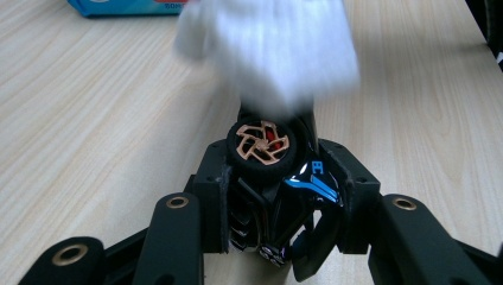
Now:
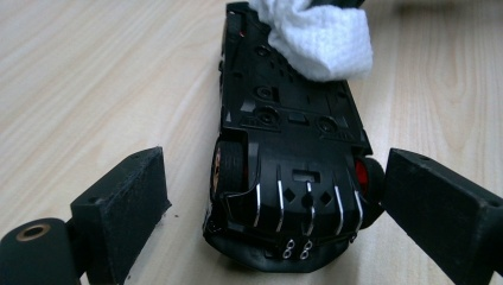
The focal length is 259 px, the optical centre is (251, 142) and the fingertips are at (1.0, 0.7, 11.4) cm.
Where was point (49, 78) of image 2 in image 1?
[36, 126]
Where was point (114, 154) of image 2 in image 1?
[125, 210]
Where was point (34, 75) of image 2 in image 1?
[18, 122]
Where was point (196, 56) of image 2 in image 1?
[198, 96]
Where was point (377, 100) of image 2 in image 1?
[379, 136]
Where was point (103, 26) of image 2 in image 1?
[94, 65]
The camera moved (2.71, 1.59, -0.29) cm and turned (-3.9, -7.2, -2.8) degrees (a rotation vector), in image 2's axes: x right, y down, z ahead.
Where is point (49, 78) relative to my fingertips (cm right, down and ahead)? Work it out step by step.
In image 1: (36, 126)
Lens distortion: small
Without the rotation = (36, 126) rotated by (3.9, 7.2, 2.8) degrees = (86, 101)
Shift in x = 86 - 49 = 37 px
Pixels from centre = 86 - 251 = -165 px
Depth = (focal length * move right - pixels from centre * move ahead) / shift = (259 * 2.71 - (-165) * (-0.29)) / 37 = (701.89 - 47.85) / 37 = 654.04 / 37 = 17.7 cm
Right of the camera ≈ -14.0 cm
Down from the camera ≈ -4.4 cm
From the fingertips = (right, down, depth) - fingertips = (-14.0, -4.4, 17.7) - (1.0, 0.7, 11.4) = (-15.0, -5.1, 6.3) cm
Between the fingers? no
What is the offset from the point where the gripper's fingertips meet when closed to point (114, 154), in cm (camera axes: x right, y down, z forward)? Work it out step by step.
In image 1: (125, 210)
Lens distortion: small
Without the rotation = (125, 210) rotated by (3.9, 7.2, 2.8) degrees = (162, 183)
Shift in x = 162 - 114 = 48 px
Pixels from centre = 162 - 251 = -89 px
Depth = (focal length * move right - pixels from centre * move ahead) / shift = (259 * 2.71 - (-89) * (-0.29)) / 48 = (701.89 - 25.81) / 48 = 676.08 / 48 = 14.1 cm
Right of the camera = (x - centre x) * depth / focal length = (114 - 251) * 14.1 / 259 = -7.5 cm
Down from the camera = (y - centre y) * depth / focal length = (154 - 142) * 14.1 / 259 = 0.7 cm
From the fingertips = (right, down, depth) - fingertips = (-7.5, 0.7, 14.1) - (1.0, 0.7, 11.4) = (-8.5, 0.0, 2.7) cm
Between the fingers? no
